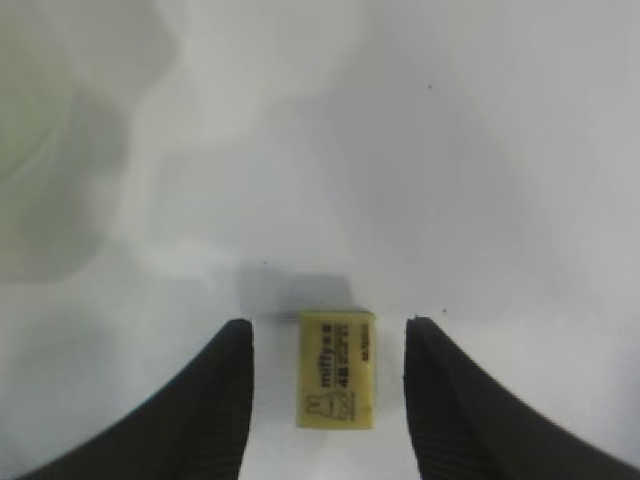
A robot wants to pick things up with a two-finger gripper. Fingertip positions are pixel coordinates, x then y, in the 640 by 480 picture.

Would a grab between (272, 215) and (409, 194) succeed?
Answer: No

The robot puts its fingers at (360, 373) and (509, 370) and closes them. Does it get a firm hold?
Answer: No

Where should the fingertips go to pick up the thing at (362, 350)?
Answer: [[262, 363], [409, 366]]

